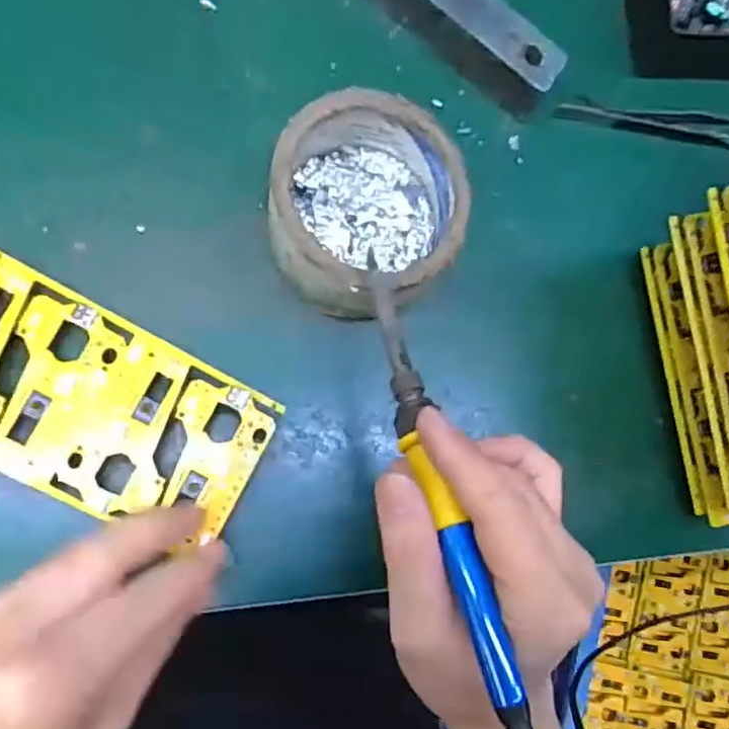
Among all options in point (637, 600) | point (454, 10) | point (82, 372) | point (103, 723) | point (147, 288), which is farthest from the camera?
point (637, 600)

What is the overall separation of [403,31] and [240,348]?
0.181m

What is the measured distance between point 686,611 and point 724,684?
3.36 inches

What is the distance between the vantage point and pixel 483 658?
0.222 m

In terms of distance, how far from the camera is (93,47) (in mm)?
344

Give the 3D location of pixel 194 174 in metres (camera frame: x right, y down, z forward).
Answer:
(-0.077, -0.082, 0.337)

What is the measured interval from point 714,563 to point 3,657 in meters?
0.727

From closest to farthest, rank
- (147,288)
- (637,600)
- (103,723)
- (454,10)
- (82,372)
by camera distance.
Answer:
(103,723), (82,372), (147,288), (454,10), (637,600)

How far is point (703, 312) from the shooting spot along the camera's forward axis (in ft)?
1.035

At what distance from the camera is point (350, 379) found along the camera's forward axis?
32.8 cm

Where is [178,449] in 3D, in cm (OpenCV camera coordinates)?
(-8.0, 3.9, 28.9)

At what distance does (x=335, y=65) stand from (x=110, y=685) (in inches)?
11.86

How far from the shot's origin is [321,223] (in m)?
0.335

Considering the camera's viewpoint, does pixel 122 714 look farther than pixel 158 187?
No

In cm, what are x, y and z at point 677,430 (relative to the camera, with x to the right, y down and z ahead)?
(16.4, 3.7, 34.3)

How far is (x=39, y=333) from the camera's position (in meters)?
0.288

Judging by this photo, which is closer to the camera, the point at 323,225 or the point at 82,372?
the point at 82,372

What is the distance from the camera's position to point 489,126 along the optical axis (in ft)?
1.235

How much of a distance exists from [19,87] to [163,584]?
0.767 feet

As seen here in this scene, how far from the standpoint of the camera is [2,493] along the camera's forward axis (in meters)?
0.282

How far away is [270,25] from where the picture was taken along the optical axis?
363 mm

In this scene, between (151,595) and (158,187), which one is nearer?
(151,595)
